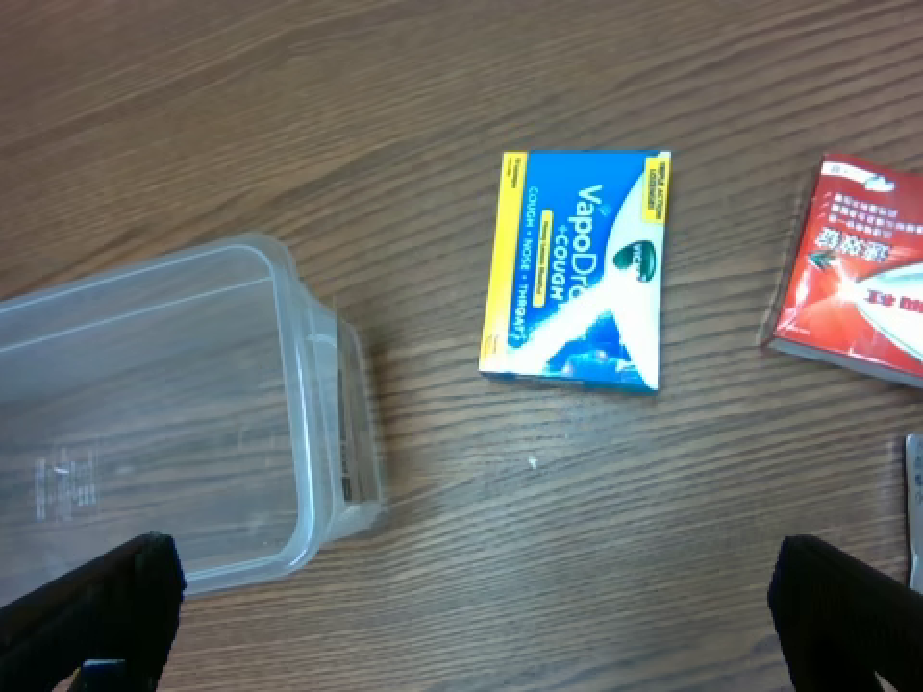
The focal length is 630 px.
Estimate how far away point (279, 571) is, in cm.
22.1
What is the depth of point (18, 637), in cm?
6.4
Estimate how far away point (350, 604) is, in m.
0.307
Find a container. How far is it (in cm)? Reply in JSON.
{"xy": [154, 393], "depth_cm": 35.8}
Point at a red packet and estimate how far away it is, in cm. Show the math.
Pixel: (889, 262)
Edge pixels: (859, 369), (910, 176)
Size in pixels = √((910 − 859)² + (369 − 176)²) = 200 px
Actual size ≈ 8.6 cm
Distance = focal length × actual size ÷ size in pixels = 630 × 8.6 ÷ 200 = 27.1 cm
